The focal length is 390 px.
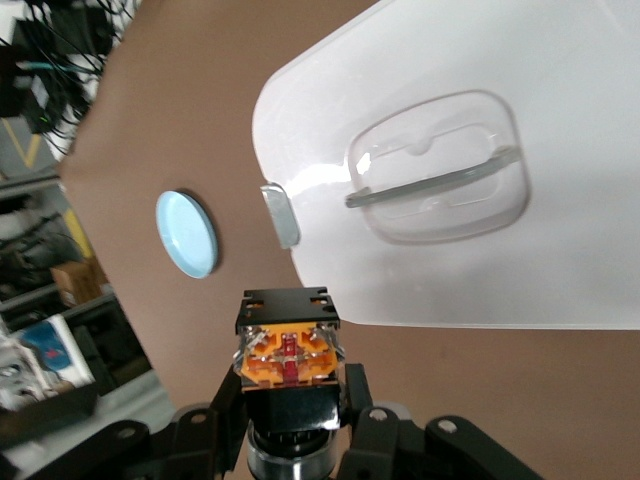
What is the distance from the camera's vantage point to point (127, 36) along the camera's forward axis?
0.703m

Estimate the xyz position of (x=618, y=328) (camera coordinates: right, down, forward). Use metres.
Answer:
(0.181, 0.053, 0.235)

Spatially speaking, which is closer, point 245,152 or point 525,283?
point 525,283

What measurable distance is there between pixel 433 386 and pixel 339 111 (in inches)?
15.67

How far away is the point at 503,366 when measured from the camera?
1.466ft

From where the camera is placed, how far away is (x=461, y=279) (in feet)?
0.933

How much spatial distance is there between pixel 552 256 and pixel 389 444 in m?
0.193

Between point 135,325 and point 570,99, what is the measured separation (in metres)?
1.244

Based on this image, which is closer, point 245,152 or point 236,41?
point 236,41

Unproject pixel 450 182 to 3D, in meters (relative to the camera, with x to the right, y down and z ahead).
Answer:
(0.084, -0.039, 0.254)

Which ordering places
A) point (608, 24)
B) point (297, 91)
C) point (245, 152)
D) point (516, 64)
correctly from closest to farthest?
point (608, 24)
point (516, 64)
point (297, 91)
point (245, 152)

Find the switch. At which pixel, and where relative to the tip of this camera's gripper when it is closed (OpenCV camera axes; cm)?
[288,345], offset (0.0, -2.6, -3.7)

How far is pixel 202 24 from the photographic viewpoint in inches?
22.44

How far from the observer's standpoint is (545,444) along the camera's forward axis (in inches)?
17.59

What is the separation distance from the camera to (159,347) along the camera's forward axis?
43.85 inches

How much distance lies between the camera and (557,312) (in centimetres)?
25.1

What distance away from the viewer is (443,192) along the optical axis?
0.880 ft

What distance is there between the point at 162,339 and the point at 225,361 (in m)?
0.301
